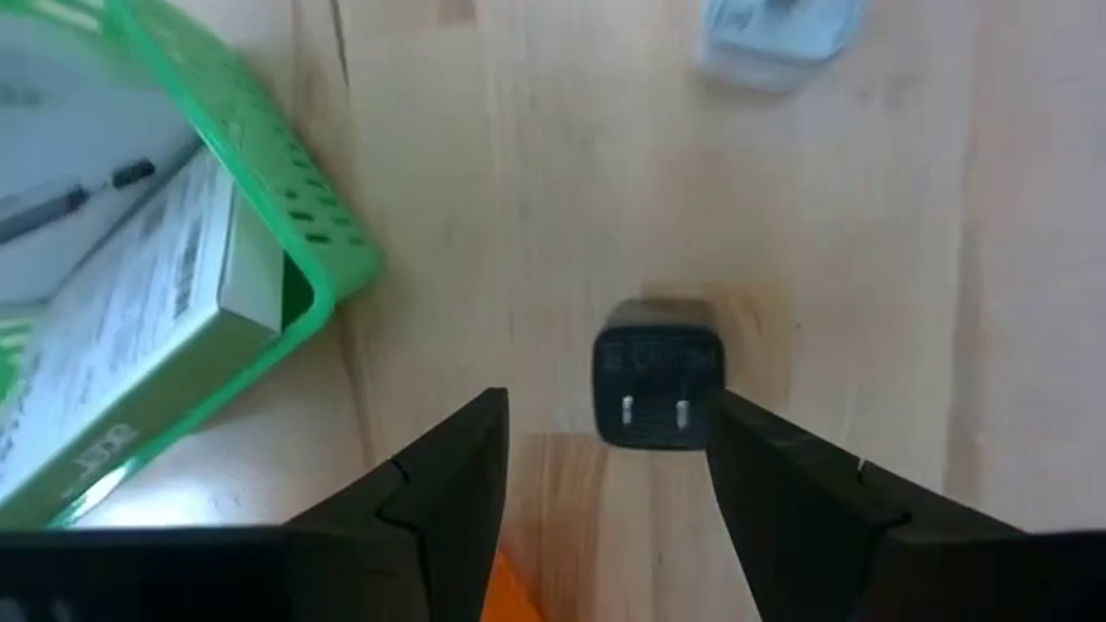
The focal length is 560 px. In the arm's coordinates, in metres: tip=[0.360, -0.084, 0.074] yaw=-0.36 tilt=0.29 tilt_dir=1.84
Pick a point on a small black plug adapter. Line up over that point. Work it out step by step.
Small black plug adapter: at (657, 387)
Where the gripper would land: (628, 353)
Gap right in the image ≈ 0.009 m
Gap up in the image ≈ -0.010 m
Image right, in the arm's axes = (cos(yaw), sin(yaw)) = (cos(-0.36), sin(-0.36)) = (0.936, -0.352)
Image up, in the arm's axes = (-sin(yaw), cos(yaw)) = (0.352, 0.936)
Move = gap right × image right + gap up × image up = 0.009 × (0.936, -0.352) + (-0.010) × (0.352, 0.936) = (0.005, -0.013) m
Goal = tip + move = (0.360, -0.084) + (0.005, -0.013) = (0.365, -0.097) m
Length of the move = √(0.005² + (-0.013)²) = 0.014 m
Lined up before moving (within 0.02 m)? 0.014 < 0.02, so yes
